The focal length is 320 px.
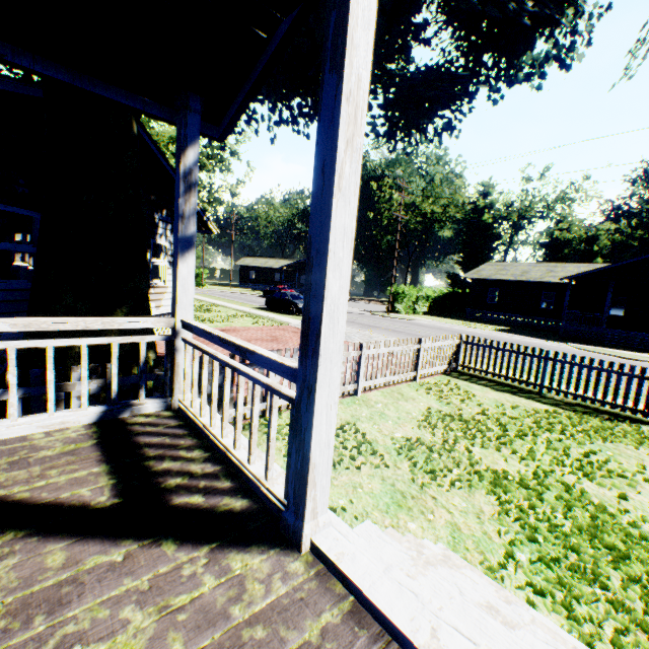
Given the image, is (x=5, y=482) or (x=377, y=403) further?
(x=377, y=403)

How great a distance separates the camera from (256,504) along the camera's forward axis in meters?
2.37

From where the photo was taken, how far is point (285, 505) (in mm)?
2209

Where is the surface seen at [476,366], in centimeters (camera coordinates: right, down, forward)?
(498, 138, 1066)

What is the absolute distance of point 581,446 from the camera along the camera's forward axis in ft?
19.7

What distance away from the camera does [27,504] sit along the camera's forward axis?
2172mm

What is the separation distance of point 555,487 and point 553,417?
337 cm

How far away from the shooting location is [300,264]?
56.0 metres

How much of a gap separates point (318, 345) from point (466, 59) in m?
8.70

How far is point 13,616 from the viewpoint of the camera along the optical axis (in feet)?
4.91

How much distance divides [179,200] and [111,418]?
2457 millimetres

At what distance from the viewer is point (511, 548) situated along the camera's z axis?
11.2ft

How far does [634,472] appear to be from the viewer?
17.0ft

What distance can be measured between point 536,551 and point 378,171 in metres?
76.6

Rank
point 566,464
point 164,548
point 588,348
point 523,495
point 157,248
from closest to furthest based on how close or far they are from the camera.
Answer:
point 164,548 → point 523,495 → point 566,464 → point 157,248 → point 588,348

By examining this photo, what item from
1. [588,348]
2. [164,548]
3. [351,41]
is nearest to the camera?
[351,41]

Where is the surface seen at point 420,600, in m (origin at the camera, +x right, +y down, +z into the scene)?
(0.49, 1.41, 1.66)

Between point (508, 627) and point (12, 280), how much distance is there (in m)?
20.0

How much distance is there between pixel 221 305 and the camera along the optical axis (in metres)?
25.4

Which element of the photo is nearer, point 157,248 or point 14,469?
point 14,469

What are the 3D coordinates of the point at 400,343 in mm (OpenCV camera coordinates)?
(2028, 504, 8711)

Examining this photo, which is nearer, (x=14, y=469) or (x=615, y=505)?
(x=14, y=469)

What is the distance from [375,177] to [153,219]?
6653cm
